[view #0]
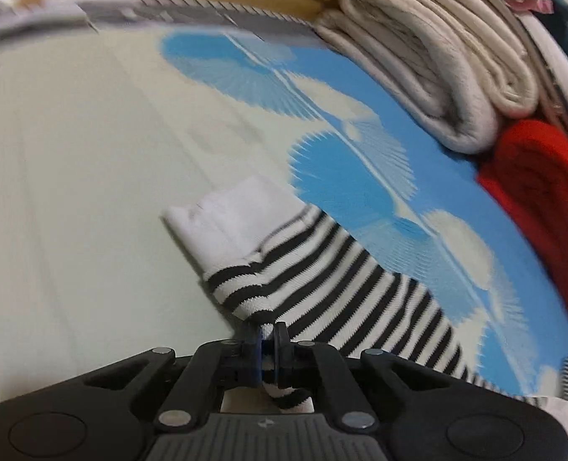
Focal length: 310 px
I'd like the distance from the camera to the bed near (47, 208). 17.0 centimetres.
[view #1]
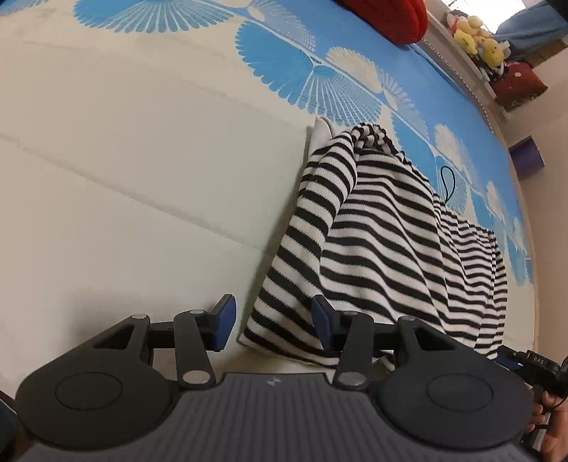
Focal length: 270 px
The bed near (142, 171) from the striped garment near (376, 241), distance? 20.2 centimetres.
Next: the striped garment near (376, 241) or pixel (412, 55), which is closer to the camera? The striped garment near (376, 241).
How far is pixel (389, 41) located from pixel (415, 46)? 25.5 centimetres.
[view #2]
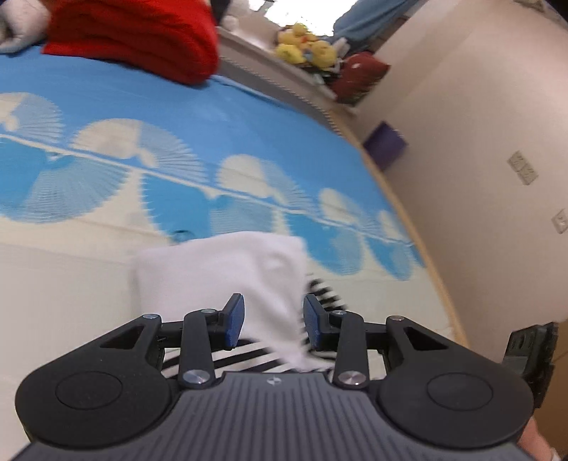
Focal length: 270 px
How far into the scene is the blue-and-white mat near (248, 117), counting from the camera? 77.8 centimetres.
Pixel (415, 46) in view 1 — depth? 71.5 centimetres.
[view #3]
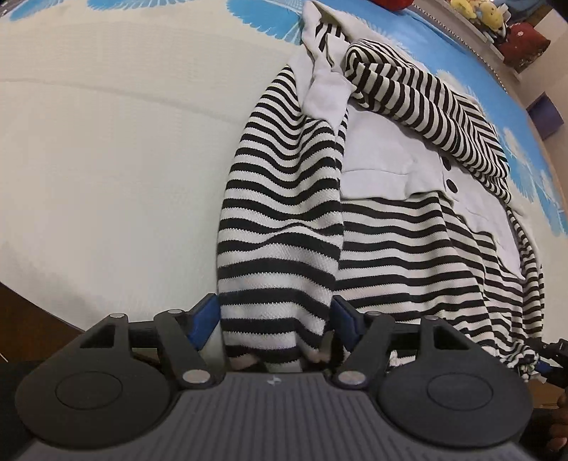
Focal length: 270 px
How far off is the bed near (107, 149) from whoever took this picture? 17.5 centimetres.
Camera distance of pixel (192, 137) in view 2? 54.4 centimetres.
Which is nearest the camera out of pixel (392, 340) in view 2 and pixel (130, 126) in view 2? Pixel (392, 340) in view 2.
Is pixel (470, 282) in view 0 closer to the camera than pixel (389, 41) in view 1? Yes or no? Yes.
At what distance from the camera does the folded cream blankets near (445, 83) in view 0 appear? 57.3 centimetres.
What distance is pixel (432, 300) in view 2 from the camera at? 77.8 centimetres.
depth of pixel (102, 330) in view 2 22.8 centimetres.
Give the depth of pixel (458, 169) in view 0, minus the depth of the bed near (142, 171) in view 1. 38.3 centimetres.
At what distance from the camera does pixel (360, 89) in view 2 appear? 132.8 centimetres.
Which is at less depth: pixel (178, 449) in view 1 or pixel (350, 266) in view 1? Pixel (178, 449) in view 1.
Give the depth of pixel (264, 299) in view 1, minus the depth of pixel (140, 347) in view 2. 11.3 centimetres.
